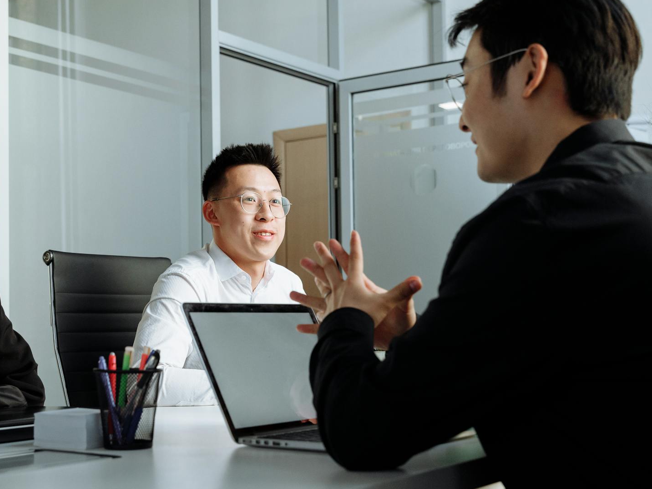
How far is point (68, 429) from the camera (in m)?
1.133
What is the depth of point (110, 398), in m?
1.106
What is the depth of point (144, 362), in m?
1.132
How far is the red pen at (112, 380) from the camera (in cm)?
112.1
